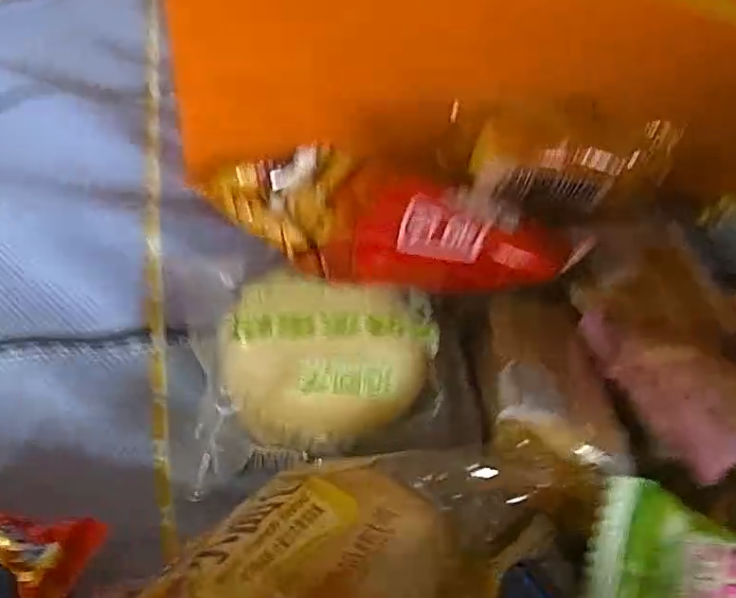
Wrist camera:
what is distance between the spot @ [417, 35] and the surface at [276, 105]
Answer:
61 millimetres
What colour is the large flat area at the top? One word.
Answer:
Orange
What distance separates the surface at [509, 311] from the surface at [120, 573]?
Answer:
133 millimetres
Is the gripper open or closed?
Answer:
The gripper can't be clearly seen in this photo, so it's not possible to tell.
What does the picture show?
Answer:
A blurry close-up shows assorted wrapped snacks, including a round pale one in clear wrapping, next to a bluish-grey fabric surface and below a large orange area.
